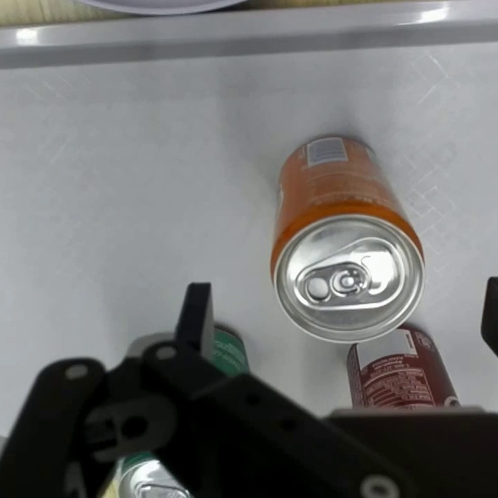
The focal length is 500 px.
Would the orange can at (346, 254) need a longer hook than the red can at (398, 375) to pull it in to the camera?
no

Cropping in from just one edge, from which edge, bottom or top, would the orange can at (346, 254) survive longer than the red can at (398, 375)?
bottom

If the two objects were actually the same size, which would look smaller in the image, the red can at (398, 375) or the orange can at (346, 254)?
the red can

